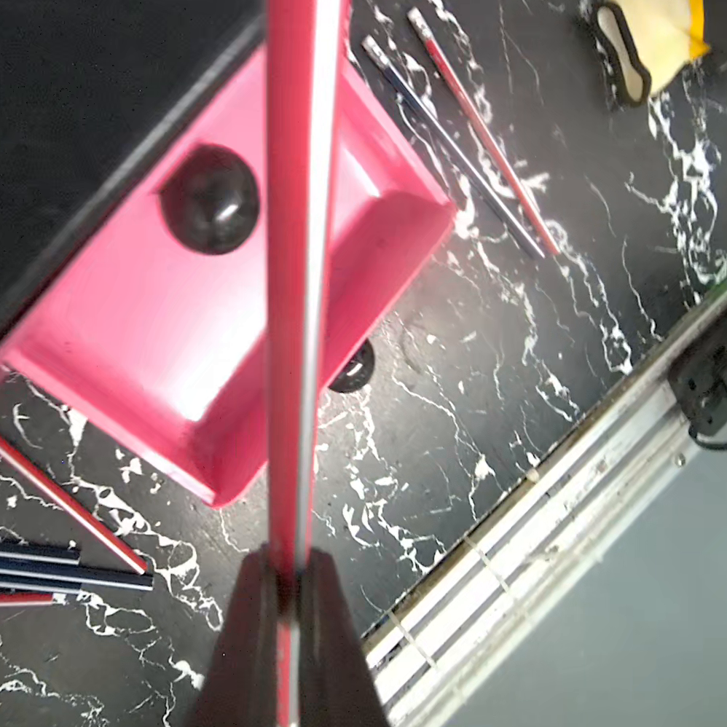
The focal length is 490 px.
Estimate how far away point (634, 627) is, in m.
0.415
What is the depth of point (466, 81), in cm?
32.5
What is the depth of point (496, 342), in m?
0.353
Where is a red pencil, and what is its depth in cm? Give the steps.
Position in the image: (416, 16)
Opposite edges: (410, 9), (557, 254)
Span in pixels = √((557 − 410)² + (254 − 9)²) = 286 px
Actual span ≈ 18.8 cm
Distance = focal length × actual span / span in pixels = 490 × 18.8 / 286 = 32.2 cm
